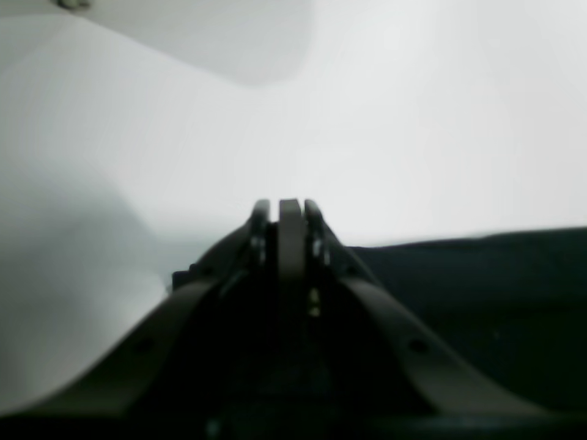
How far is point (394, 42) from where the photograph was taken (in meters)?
0.287

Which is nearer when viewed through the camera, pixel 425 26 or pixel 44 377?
pixel 44 377

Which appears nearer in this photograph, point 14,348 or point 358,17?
point 14,348

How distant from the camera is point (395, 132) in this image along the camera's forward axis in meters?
0.260

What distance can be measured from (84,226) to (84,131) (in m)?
0.074

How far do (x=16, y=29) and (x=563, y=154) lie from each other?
449mm

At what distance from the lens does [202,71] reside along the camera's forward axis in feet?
0.863

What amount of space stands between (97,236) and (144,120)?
93 mm

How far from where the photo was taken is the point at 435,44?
0.291m

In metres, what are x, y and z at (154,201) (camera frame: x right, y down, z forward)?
(-0.097, -0.012, 0.227)

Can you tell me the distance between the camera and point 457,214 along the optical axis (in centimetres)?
24.2

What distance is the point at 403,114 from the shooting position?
0.265 metres

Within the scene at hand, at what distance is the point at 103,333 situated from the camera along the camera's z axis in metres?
0.201

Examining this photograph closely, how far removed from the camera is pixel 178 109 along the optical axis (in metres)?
0.251

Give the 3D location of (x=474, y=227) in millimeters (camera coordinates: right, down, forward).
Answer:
(128, 5, 240)

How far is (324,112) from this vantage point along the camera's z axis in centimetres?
26.0

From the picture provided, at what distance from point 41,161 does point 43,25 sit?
0.416 ft

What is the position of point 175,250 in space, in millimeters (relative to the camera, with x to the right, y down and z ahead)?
(-79, 21, 219)

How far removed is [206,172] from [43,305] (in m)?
0.135

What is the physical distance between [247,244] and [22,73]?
276 millimetres
